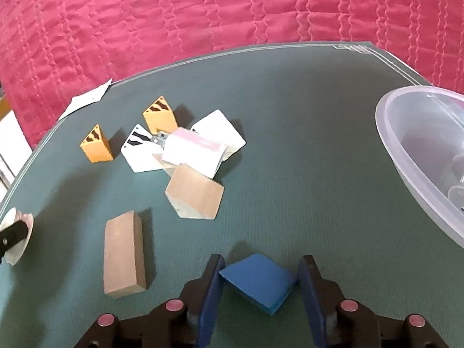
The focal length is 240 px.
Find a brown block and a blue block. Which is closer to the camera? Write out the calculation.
Brown block: at (123, 252), depth ≈ 13.3 cm
Blue block: at (264, 283), depth ≈ 11.0 cm
Compare the depths: 11.0 < 13.3
Closer to the camera: blue block
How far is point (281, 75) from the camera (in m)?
0.304
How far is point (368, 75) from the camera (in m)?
0.296
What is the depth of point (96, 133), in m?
0.215
